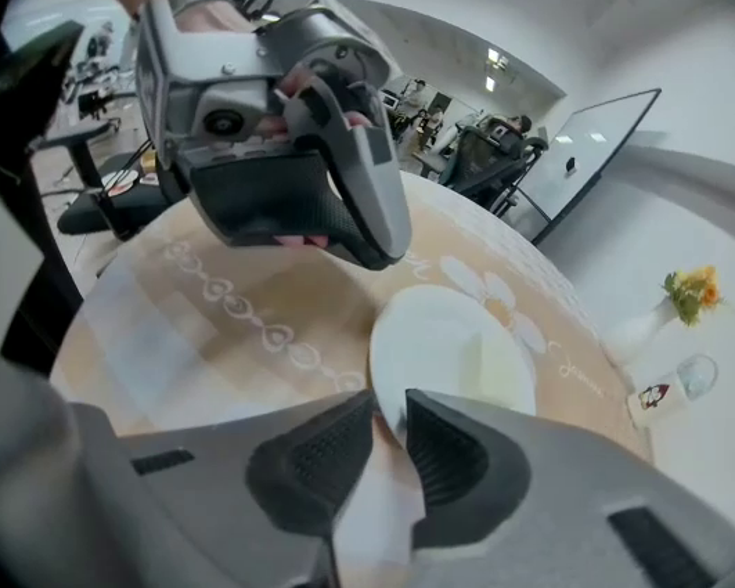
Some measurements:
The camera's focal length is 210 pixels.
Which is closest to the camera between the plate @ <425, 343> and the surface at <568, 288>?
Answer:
the plate @ <425, 343>
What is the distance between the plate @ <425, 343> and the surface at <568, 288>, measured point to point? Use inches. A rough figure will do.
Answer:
24 in
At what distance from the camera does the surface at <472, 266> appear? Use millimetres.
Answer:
265 mm
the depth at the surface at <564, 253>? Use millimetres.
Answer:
895 mm
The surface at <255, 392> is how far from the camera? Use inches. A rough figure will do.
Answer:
3 in
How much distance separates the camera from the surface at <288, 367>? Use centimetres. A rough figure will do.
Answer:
10 cm
